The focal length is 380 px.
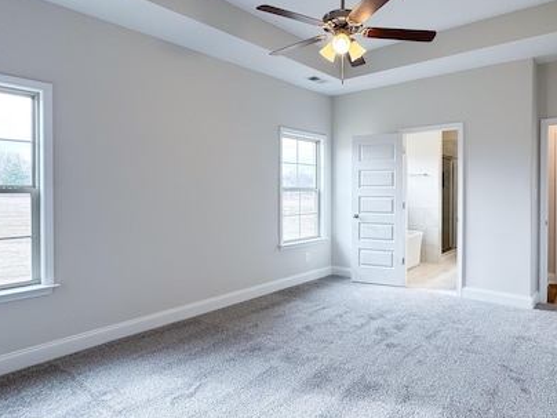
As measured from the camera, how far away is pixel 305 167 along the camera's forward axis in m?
5.54

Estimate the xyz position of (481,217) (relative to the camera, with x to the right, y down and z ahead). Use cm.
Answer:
(241, 10, 431)

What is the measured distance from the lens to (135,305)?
3.70 metres

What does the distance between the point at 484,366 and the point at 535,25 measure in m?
3.09

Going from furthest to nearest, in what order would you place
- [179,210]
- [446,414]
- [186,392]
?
[179,210] → [186,392] → [446,414]

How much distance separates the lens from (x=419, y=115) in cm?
480

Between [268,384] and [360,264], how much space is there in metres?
3.00

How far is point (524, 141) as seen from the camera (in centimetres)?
393

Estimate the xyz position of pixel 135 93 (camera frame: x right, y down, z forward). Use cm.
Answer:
(-128, -106, 360)

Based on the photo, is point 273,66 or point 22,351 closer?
point 22,351

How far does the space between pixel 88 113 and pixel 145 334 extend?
78.2 inches

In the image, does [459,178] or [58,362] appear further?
[459,178]

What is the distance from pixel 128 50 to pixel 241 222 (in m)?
2.11

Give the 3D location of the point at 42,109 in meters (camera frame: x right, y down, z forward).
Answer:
(-1.77, -0.76, 3.08)

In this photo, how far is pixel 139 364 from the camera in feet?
9.97

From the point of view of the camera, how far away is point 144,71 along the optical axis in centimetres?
364

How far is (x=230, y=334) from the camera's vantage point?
3.57m

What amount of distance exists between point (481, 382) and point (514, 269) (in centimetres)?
207

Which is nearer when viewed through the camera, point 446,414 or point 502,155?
point 446,414

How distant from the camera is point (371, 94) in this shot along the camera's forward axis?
17.3ft

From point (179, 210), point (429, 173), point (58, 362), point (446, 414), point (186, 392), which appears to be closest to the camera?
point (446, 414)

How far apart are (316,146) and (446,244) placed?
376 centimetres

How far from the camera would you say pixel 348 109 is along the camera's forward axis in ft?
18.2
